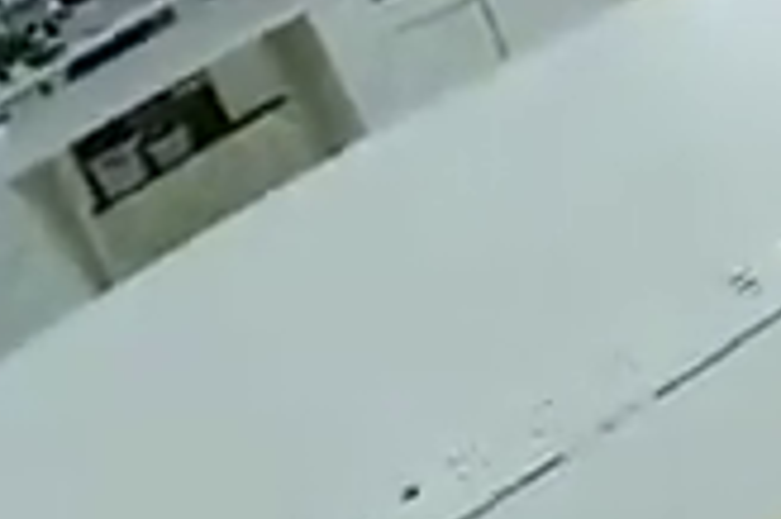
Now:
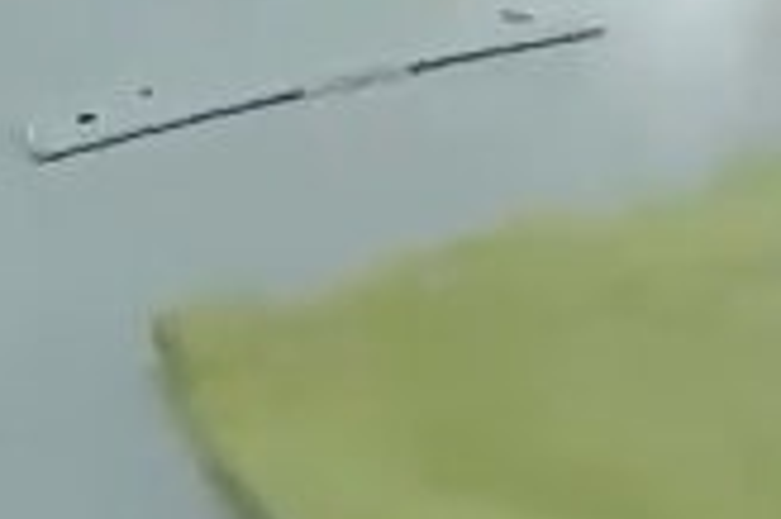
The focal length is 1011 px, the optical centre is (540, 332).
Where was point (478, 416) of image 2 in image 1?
out of view
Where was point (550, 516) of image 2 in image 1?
out of view
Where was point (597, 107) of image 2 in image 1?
out of view
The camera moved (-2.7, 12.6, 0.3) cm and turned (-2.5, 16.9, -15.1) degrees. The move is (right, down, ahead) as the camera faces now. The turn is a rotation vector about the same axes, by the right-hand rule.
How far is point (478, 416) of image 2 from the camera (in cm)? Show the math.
Match in image 1: out of view, so can't triangulate
Depth by eye ≈ 24.7 cm
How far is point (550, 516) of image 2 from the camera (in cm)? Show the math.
Match in image 1: out of view, so can't triangulate
Depth by eye ≈ 21.6 cm
